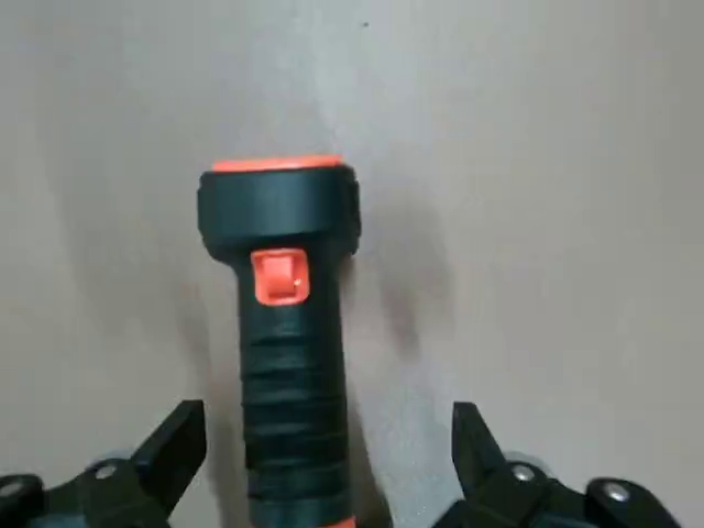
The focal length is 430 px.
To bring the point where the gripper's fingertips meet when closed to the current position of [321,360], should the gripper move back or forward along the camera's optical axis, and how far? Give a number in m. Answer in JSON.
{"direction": "back", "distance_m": 0.033}

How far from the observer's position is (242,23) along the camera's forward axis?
18.0 cm

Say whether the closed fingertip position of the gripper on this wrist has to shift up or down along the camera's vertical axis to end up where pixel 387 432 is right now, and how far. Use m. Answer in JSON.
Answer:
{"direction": "down", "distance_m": 0.021}

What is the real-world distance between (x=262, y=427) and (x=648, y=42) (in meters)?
0.223

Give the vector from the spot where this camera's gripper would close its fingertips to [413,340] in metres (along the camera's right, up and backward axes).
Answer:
(0.034, 0.020, -0.031)

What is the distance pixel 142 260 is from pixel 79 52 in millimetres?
91

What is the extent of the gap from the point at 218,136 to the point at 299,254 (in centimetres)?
9.1

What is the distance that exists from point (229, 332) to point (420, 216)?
0.097 metres

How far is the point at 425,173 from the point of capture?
185 mm

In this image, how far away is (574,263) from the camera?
7.44 inches

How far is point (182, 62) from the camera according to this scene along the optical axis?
0.180m

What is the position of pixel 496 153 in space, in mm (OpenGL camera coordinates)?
(63, 51, -186)

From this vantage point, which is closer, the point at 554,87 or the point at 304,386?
the point at 304,386

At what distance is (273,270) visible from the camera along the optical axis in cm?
11.9

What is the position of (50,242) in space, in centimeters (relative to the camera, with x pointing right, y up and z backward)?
(-12.9, 1.2, -17.9)

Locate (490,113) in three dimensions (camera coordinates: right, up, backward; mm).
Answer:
(59, 68, -186)

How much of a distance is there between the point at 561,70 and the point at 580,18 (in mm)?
24

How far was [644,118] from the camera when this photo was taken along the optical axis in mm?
188

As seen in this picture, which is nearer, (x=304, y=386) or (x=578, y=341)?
(x=304, y=386)

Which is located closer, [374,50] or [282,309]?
[282,309]

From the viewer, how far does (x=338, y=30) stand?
0.182 meters

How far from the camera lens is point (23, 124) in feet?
0.582

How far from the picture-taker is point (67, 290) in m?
0.180

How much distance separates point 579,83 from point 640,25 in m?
0.037

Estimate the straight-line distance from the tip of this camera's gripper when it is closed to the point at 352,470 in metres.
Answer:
0.050
